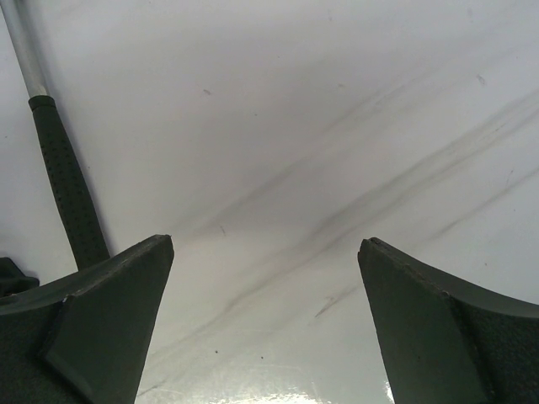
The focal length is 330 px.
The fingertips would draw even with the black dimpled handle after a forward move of 6 cm.
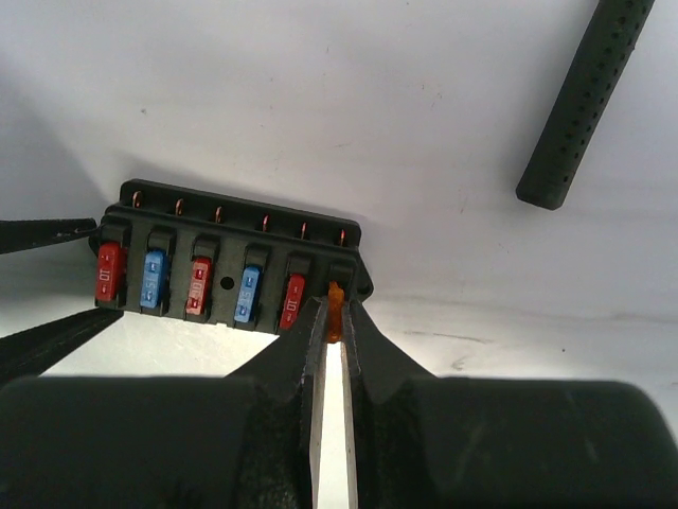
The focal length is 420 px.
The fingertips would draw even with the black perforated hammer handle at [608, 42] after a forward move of 7 cm.
